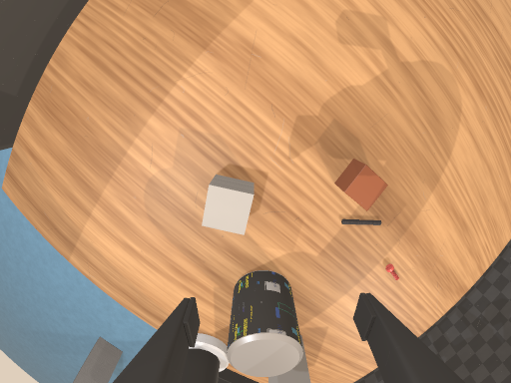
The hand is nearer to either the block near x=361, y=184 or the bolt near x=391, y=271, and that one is the block.
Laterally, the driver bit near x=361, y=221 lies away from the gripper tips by 11 cm to the right.
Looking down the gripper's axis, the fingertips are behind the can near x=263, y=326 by 8 cm.
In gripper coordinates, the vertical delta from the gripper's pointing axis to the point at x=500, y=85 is 16 cm up.
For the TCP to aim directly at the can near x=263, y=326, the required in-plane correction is 0 cm to the left and 9 cm down.
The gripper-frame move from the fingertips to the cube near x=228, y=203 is 4 cm to the left, 0 cm up and 13 cm forward.
